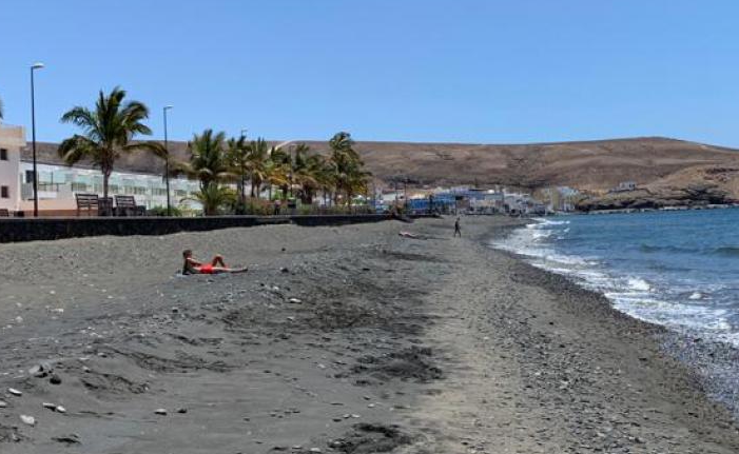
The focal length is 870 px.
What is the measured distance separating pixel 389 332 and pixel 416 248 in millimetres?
28882

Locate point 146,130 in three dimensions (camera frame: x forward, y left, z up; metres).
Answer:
(50.68, 12.68, 5.48)

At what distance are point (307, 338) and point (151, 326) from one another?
90.5 inches

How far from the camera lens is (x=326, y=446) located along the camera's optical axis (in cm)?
714

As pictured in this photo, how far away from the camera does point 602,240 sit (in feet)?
230

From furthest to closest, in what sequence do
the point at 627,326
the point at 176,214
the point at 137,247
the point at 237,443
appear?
1. the point at 176,214
2. the point at 137,247
3. the point at 627,326
4. the point at 237,443

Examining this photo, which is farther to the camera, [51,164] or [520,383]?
[51,164]

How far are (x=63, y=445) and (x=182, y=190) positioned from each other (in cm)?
6898

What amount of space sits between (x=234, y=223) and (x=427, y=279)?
23721 mm

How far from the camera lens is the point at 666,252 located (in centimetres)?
5162

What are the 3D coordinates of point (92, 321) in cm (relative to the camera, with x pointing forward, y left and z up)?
(1171, 366, -127)

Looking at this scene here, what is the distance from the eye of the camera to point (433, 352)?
12.6 metres

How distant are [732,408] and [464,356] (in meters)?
3.73

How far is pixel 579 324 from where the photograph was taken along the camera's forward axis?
1772 centimetres

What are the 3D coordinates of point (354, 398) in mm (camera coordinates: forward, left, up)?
(9096, 149, -1810)

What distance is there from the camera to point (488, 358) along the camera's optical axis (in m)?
12.5

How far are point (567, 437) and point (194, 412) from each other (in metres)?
3.55

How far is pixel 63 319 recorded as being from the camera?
12.1 metres

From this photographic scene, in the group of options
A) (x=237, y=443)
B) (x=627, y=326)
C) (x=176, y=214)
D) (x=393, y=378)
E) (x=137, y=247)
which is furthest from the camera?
(x=176, y=214)

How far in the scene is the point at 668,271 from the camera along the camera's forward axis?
36.8 metres

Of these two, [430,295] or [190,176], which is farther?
[190,176]

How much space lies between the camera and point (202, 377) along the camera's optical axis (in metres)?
9.25

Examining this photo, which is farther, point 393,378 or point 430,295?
point 430,295
